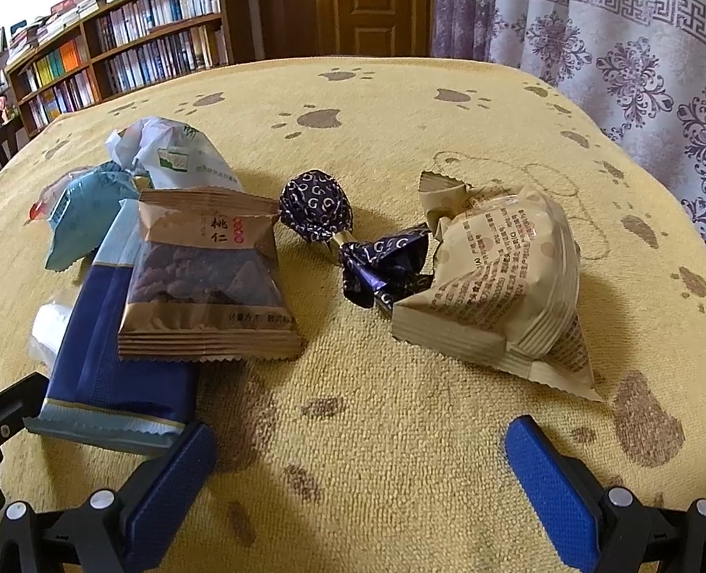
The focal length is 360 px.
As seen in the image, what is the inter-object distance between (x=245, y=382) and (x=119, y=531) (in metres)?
0.072

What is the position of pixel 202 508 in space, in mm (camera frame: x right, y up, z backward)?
(-49, -69, -91)

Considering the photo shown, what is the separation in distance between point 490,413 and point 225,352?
3.62 inches

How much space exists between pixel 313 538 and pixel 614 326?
0.491 ft

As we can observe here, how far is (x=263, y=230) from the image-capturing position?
0.143 meters

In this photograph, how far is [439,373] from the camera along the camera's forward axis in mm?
121

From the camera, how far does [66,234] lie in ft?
0.488

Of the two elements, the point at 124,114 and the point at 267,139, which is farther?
the point at 124,114

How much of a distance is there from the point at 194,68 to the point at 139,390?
68.50 inches

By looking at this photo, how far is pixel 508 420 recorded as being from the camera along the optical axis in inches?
4.24

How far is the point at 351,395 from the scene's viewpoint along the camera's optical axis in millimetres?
117

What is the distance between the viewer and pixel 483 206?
12.6cm

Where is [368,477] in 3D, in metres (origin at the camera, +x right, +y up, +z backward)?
(0.005, -0.058, -0.098)

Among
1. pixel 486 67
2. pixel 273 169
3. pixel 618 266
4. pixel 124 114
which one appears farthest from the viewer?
pixel 486 67

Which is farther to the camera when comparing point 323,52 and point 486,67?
point 323,52

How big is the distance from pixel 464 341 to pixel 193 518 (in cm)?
10.1

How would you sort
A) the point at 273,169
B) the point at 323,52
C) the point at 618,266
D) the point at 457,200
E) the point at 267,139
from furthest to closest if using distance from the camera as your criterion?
the point at 323,52 > the point at 267,139 > the point at 273,169 > the point at 618,266 > the point at 457,200

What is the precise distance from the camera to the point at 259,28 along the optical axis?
4.269 feet

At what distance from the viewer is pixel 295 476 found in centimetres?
9.9

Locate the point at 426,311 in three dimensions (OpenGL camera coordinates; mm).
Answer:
(19, -6, -90)

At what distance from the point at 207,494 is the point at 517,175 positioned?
0.777 ft

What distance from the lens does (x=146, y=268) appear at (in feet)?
0.360

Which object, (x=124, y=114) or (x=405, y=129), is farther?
(x=124, y=114)
